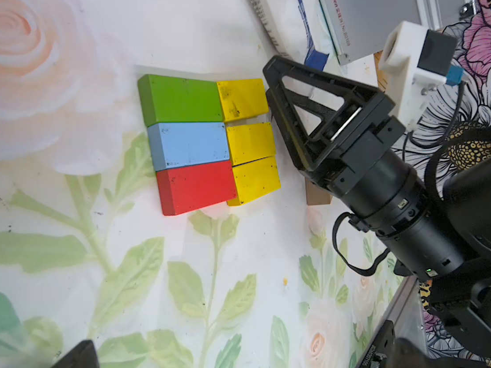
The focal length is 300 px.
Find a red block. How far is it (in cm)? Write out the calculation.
Position in the image: (196, 186)
Edges: (193, 165), (200, 207)
Apparent size = sqrt((200 - 193)^2 + (207 - 165)^2) = 43 px
Physical size ≈ 2.9 cm
Depth = focal length * physical size / apparent size = 300 * 2.9 / 43 = 20.2 cm
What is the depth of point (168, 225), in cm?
21.1
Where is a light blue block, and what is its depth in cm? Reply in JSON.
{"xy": [184, 144], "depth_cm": 20.9}
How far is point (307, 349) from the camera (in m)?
0.33
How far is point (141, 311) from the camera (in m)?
0.19
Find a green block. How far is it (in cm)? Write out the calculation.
Position in the image: (178, 100)
Edges: (178, 78), (181, 122)
Apparent size = sqrt((181 - 178)^2 + (122 - 78)^2) = 44 px
Physical size ≈ 2.9 cm
Depth = focal length * physical size / apparent size = 300 * 2.9 / 44 = 19.8 cm
